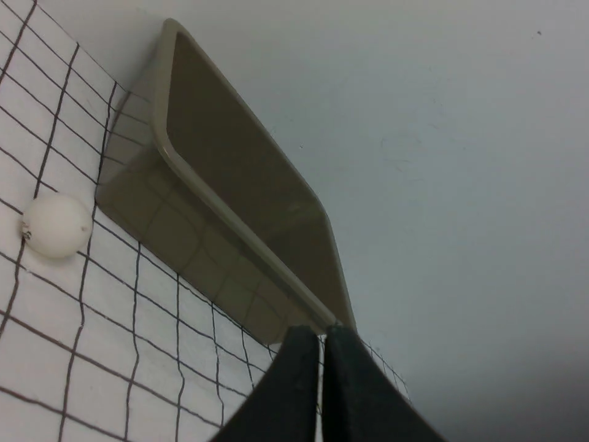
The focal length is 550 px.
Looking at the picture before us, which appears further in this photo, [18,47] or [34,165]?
[18,47]

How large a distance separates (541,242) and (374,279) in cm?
24.4

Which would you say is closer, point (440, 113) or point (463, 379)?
point (440, 113)

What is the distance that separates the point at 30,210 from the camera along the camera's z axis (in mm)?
348

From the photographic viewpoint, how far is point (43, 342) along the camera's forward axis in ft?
1.080

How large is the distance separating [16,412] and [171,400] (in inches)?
5.17

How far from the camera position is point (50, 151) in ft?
1.391

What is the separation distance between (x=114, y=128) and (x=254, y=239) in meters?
0.181

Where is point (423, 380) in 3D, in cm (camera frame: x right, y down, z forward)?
(23.3, 28.8, 98.9)

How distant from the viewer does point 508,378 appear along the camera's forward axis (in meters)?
1.005

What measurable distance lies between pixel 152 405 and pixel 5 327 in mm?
120

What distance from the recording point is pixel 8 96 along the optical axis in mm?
413

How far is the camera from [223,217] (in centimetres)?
42.2

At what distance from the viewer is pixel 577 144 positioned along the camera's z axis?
0.680 metres

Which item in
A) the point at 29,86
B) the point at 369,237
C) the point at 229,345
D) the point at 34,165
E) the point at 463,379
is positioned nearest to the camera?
the point at 34,165

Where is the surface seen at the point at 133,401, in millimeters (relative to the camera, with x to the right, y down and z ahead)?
(-107, 120, 371)

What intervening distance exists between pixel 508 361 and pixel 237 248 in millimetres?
708

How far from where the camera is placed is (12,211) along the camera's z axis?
35.9 cm

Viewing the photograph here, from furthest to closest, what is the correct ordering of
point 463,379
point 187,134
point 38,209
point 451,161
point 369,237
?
point 463,379
point 369,237
point 451,161
point 187,134
point 38,209

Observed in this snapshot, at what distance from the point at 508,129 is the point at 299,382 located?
64.1 cm

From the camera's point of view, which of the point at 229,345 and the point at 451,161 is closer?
the point at 229,345

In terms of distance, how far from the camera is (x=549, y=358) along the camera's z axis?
974 millimetres

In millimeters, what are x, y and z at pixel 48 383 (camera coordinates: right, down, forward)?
(-139, 92, 318)
